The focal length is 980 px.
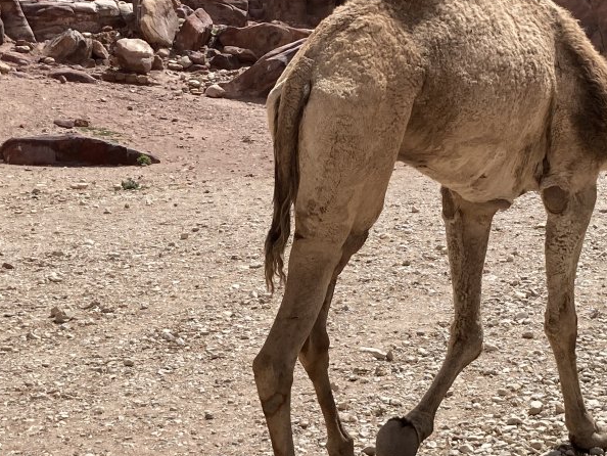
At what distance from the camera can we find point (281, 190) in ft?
13.4

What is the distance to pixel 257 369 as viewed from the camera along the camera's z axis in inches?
157

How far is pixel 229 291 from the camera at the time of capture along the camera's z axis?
8105 millimetres

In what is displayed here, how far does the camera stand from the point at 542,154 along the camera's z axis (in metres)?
4.94

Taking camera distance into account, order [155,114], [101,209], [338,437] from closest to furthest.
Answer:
[338,437] → [101,209] → [155,114]

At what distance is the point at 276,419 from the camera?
4013mm

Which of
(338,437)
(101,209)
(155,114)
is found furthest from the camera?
(155,114)

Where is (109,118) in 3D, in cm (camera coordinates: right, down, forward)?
(-330, -187, 1704)

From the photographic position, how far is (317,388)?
15.4 ft

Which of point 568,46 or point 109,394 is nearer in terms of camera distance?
point 568,46

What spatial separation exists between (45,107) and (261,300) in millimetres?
10494

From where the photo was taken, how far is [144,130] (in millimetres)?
16609

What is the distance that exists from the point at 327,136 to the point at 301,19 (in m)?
24.2

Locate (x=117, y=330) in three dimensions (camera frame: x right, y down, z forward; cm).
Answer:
(-140, 77, 744)

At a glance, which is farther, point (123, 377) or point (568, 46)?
point (123, 377)

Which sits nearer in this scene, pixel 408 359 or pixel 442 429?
pixel 442 429

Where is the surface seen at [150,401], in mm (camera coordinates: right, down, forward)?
(-948, 1076, 6114)

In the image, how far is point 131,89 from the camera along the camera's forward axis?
63.3 ft

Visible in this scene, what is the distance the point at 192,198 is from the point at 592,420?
297 inches

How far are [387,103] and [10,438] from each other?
10.4 ft

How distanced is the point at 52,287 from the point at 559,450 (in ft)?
16.1

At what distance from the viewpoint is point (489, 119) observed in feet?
14.3

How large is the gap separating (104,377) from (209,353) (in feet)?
2.46
